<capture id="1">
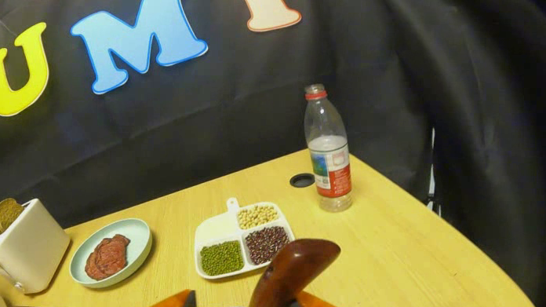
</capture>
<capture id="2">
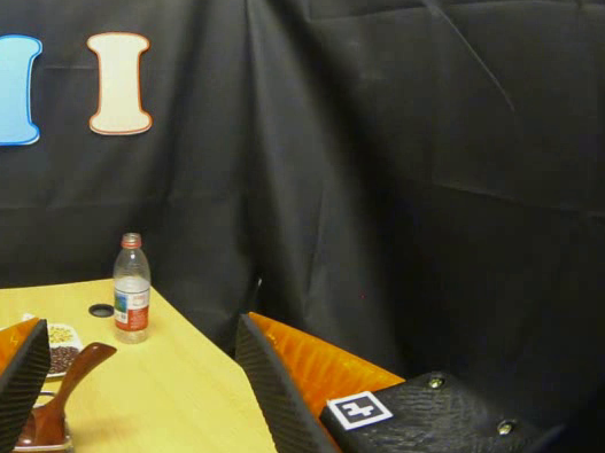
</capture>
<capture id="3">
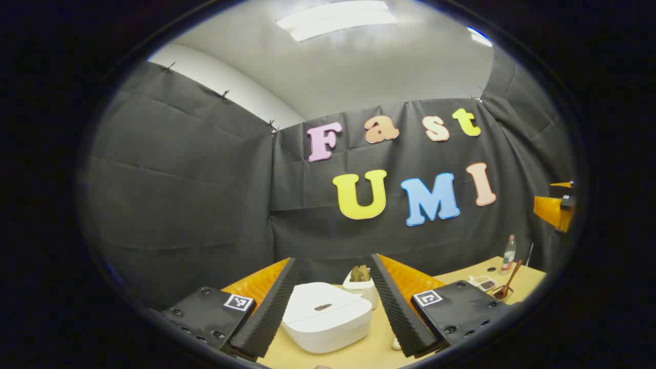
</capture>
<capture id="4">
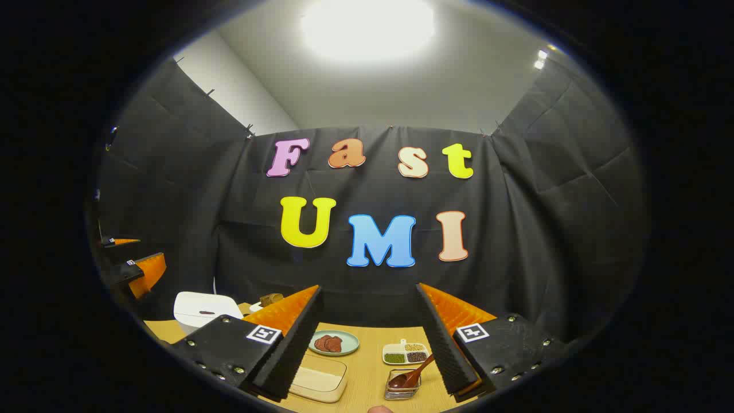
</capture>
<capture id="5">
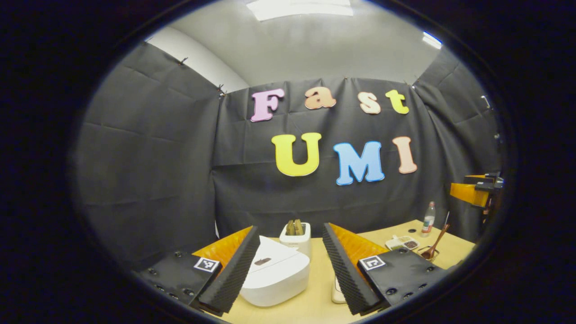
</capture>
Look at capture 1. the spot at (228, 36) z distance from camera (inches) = 25.2
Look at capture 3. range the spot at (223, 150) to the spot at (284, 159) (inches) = 21.1
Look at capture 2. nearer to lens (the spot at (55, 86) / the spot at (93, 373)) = spot at (93, 373)
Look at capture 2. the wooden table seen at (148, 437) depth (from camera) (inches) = 14.6
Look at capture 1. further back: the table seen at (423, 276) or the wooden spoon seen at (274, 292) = table
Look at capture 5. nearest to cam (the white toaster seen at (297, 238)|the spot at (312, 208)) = white toaster seen at (297, 238)
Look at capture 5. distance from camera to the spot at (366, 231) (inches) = 32.7
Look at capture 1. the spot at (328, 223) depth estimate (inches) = 15.2
